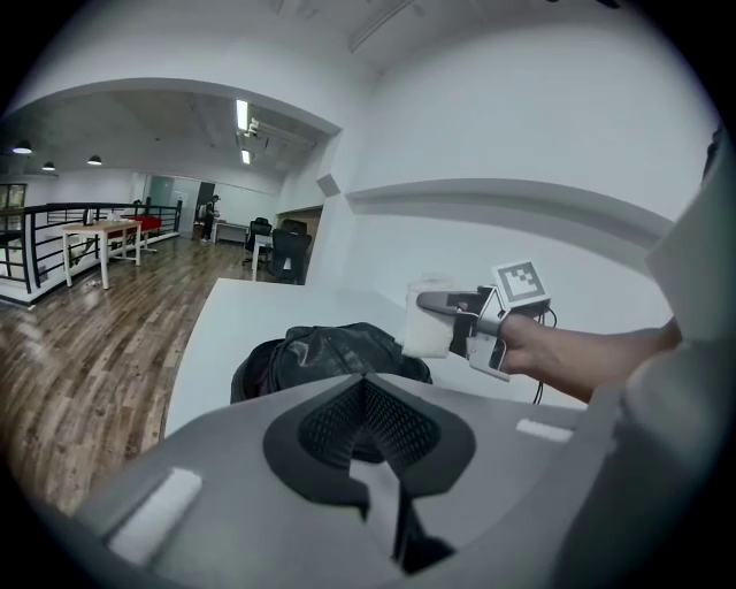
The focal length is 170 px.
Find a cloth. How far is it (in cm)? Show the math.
Position in the image: (426, 336)
Opposite edges: (407, 311), (453, 322)
Size in pixels = √((453 - 407)² + (322 - 311)²) = 47 px
Actual size ≈ 7.6 cm
Distance = focal length · actual size / size in pixels = 170 · 7.6 / 47 = 27.5 cm
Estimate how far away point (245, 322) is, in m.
0.45
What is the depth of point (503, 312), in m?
0.18
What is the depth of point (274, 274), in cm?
218.1
